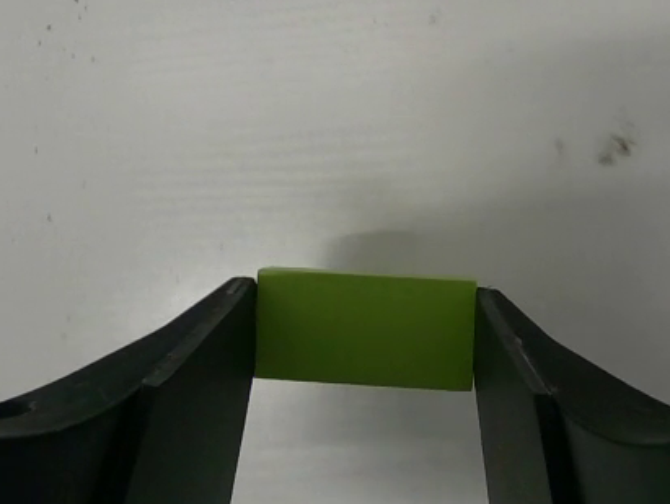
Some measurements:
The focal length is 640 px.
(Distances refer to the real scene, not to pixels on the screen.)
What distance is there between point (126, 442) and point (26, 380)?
16 centimeters
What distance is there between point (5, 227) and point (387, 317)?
14 centimeters
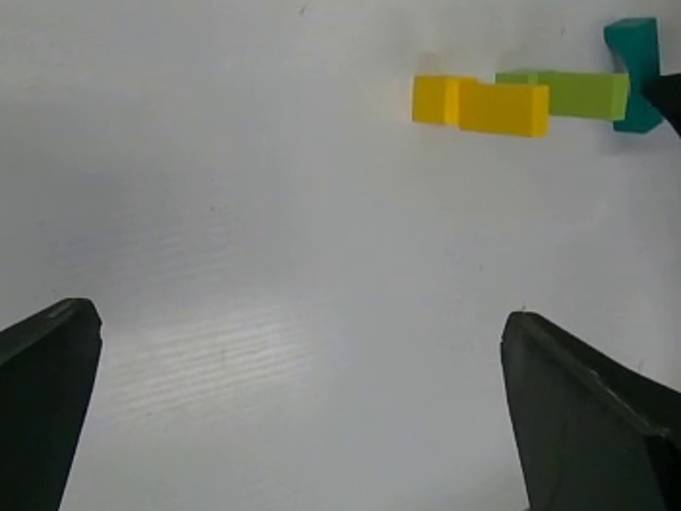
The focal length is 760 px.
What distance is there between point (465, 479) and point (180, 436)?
23 centimeters
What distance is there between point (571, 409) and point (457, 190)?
35 centimeters
